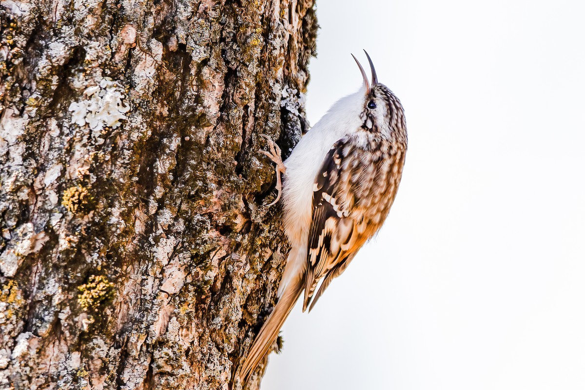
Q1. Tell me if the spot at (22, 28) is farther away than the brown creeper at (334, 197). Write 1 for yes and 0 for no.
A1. 0

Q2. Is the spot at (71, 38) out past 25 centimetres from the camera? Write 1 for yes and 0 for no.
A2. 0

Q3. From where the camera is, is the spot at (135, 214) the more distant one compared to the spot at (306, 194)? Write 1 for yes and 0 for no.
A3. 0

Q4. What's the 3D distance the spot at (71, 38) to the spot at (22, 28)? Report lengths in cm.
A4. 1.2 centimetres

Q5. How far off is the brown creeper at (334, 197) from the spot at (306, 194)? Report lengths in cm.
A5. 1.1 centimetres

